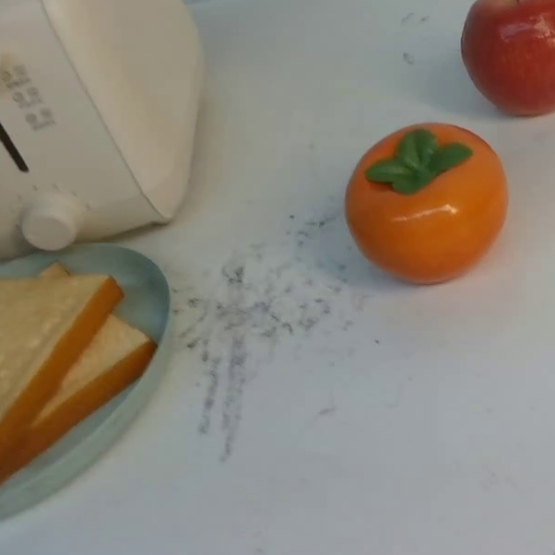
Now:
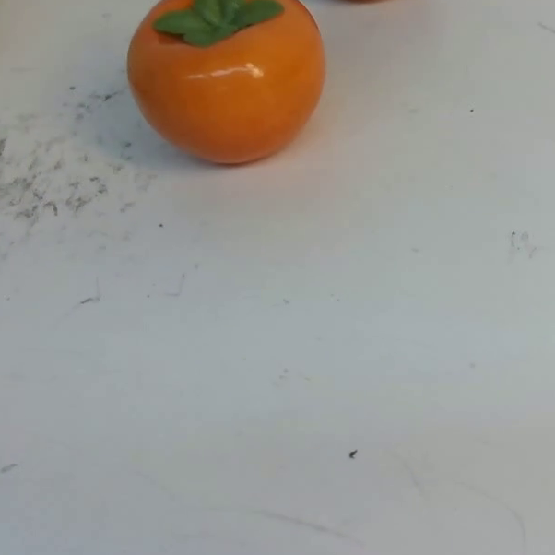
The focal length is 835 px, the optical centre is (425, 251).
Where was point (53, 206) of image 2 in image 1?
[288, 326]
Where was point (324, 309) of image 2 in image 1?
[523, 418]
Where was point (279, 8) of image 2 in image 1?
[468, 152]
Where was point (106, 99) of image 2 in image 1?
[321, 225]
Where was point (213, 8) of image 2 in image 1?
[412, 155]
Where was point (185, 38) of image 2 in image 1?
[393, 186]
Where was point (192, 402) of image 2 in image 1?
[419, 505]
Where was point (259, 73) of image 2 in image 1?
[455, 211]
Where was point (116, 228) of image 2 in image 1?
[340, 345]
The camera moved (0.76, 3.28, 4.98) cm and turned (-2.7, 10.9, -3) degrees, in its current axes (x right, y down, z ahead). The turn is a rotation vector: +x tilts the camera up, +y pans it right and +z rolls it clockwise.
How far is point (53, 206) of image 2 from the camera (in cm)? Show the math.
Same point in image 1: (288, 326)
Lens distortion: small
With the camera's turn undone = (288, 326) rotated by (2.7, -10.9, 3) degrees = (115, 277)
Shift in y = 277 - 206 = 71 px
Pixels from centre = 277 - 251 = 26 px
Depth = (focal length · move down - pixels from centre · move ahead) / shift = (835 · 3.28 - 26 · 4.98) / 71 = (2738.8 - 129.48) / 71 = 2609.32 / 71 = 36.8 cm
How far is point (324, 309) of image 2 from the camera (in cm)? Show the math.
Same point in image 1: (523, 418)
Lens distortion: small
With the camera's turn undone = (523, 418) rotated by (2.7, -10.9, 3) degrees = (356, 378)
Shift in y = 378 - 309 = 69 px
Pixels from centre = 378 - 251 = 127 px
Depth = (focal length · move down - pixels from centre · move ahead) / shift = (835 · 3.28 - 127 · 4.98) / 69 = (2738.8 - 632.46) / 69 = 2106.34 / 69 = 30.5 cm
